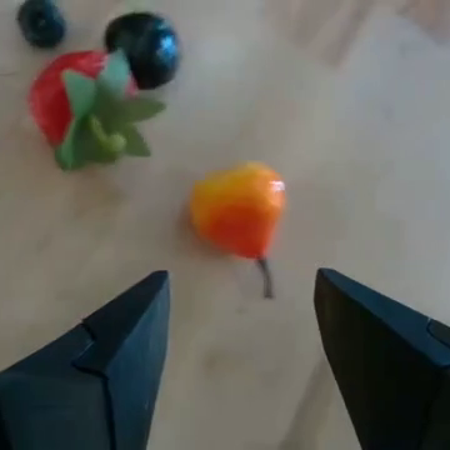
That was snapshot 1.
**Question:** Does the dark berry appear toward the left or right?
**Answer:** Left

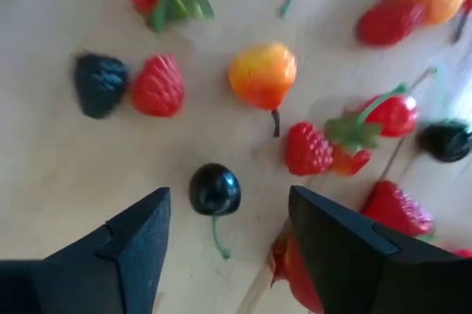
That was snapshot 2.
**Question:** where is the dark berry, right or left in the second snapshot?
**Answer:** Left

